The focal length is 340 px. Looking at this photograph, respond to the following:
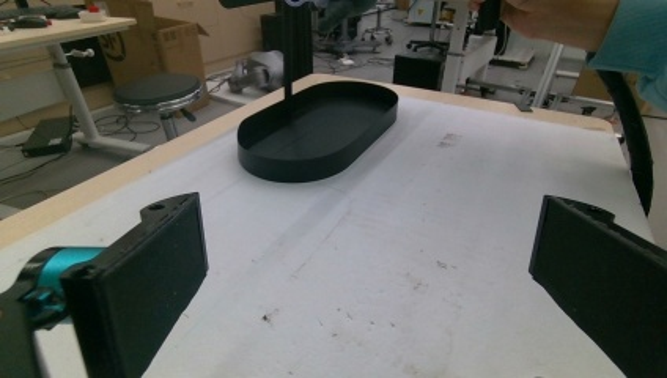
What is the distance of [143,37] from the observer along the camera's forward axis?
6.339ft

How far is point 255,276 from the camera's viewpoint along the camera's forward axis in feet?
0.892

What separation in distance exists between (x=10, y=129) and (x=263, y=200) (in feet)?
7.932

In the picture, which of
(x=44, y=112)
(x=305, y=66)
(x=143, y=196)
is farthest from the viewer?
(x=44, y=112)

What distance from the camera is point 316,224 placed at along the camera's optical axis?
1.067 ft

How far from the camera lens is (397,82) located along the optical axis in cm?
223.7

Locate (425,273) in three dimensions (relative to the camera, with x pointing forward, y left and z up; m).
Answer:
(0.275, -0.074, -0.068)

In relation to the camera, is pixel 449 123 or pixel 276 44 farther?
pixel 276 44

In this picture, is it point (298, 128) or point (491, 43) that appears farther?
point (491, 43)

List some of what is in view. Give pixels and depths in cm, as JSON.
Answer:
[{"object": "black oval tray", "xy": [318, 131], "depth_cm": 49.3}]

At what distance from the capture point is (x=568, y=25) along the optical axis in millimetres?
326

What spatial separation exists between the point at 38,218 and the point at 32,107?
1.657m

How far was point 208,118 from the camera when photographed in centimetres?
221.1

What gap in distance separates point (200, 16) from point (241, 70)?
0.610 metres

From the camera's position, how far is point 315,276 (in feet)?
0.892

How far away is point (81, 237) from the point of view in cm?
31.0

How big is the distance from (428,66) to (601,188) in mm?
1888

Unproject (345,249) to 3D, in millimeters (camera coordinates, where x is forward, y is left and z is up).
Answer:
(297, -10, -53)
